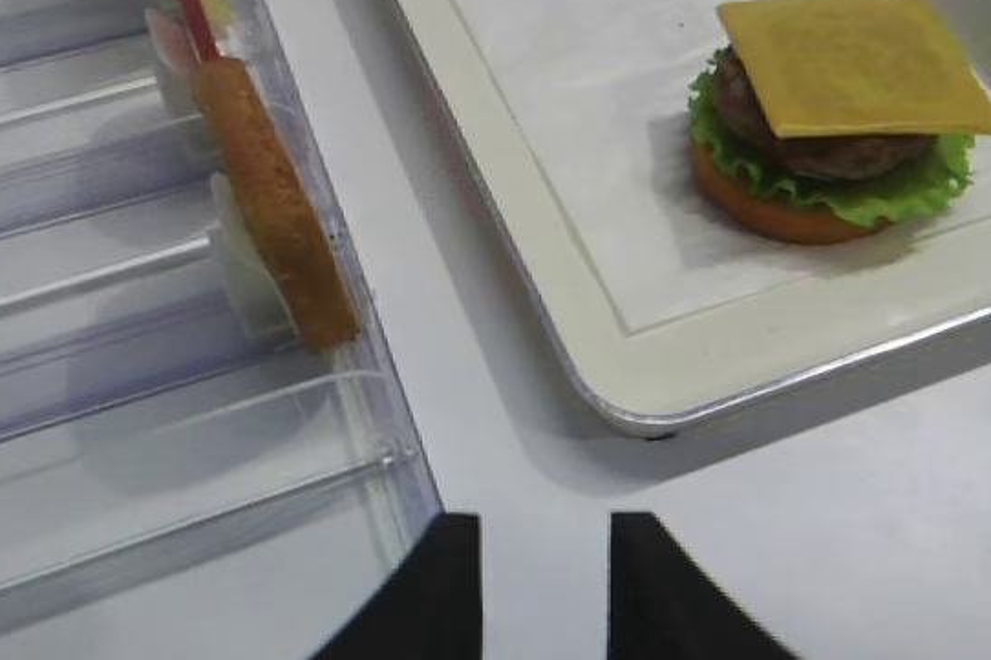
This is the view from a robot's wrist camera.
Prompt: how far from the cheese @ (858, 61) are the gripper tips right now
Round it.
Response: approximately 29 cm

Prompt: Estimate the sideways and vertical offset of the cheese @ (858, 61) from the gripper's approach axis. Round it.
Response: 12 cm right, 5 cm up

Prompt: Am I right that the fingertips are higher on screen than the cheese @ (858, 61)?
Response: no

